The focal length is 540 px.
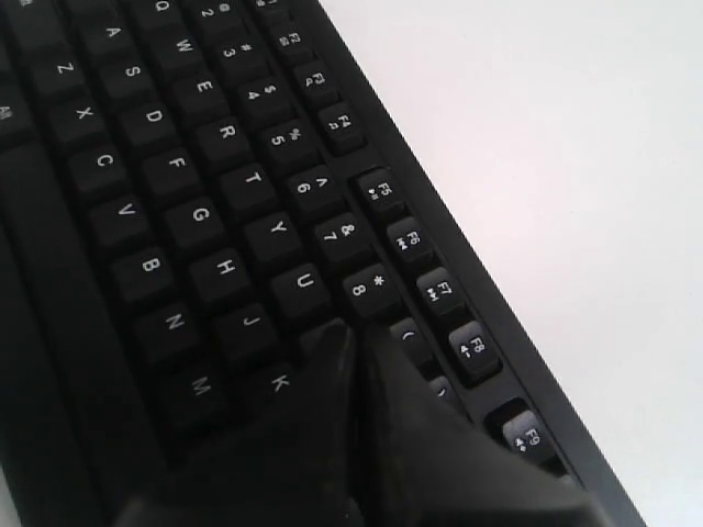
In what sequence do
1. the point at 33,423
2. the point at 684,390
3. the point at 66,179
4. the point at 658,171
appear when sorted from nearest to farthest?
the point at 33,423, the point at 66,179, the point at 684,390, the point at 658,171

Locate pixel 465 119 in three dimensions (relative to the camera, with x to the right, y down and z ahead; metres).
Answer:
(0.047, -0.051, 0.225)

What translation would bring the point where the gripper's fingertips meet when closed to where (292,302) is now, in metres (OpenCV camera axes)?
(-0.019, -0.016, 0.039)

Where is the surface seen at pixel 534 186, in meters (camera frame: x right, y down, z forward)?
(0.073, -0.022, 0.218)

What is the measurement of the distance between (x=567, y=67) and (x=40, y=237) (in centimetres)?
21.9

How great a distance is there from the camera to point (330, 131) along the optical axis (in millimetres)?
183

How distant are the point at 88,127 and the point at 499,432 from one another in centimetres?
15.5

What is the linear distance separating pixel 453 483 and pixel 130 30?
0.19 meters

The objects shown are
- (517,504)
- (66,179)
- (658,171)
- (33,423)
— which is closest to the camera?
(517,504)

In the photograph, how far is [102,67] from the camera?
0.18m

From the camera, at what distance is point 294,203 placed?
17.2cm

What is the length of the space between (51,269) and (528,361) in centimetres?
14.2

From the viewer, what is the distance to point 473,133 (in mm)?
223

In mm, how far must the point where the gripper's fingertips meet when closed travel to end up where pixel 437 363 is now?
47

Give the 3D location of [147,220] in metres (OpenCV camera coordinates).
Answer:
(-0.061, -0.006, 0.163)

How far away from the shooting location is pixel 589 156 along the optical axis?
8.94 inches

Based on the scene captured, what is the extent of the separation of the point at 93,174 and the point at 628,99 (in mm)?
220

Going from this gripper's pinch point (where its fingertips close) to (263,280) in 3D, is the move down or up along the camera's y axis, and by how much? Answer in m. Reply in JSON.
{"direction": "up", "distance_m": 0.022}

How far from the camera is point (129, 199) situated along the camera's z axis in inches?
6.48

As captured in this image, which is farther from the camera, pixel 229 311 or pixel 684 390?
pixel 684 390

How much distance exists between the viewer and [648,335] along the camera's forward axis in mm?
200

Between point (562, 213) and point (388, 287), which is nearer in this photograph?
point (388, 287)

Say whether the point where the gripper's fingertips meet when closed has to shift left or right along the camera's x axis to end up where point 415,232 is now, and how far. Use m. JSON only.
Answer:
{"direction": "right", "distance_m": 0.019}

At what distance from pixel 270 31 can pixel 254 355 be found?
4.61 inches

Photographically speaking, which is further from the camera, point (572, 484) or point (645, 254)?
point (645, 254)

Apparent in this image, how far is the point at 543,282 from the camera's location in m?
0.20

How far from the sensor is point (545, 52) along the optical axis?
0.25 meters
